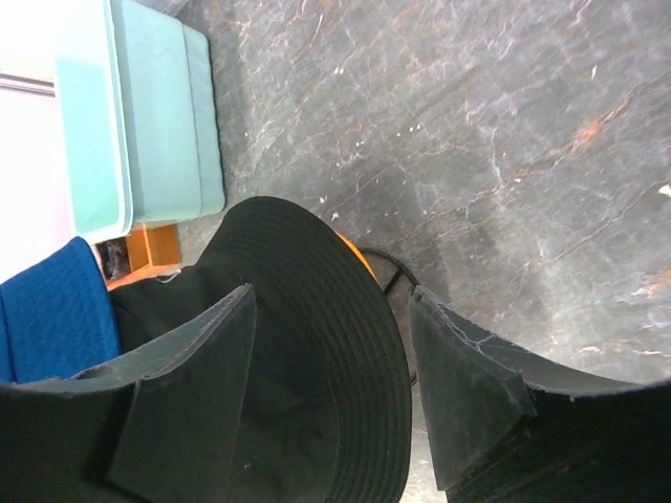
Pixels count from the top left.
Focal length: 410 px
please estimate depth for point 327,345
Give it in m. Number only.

0.26

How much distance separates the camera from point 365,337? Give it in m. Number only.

0.27

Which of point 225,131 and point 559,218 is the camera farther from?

point 225,131

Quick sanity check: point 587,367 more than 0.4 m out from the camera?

No

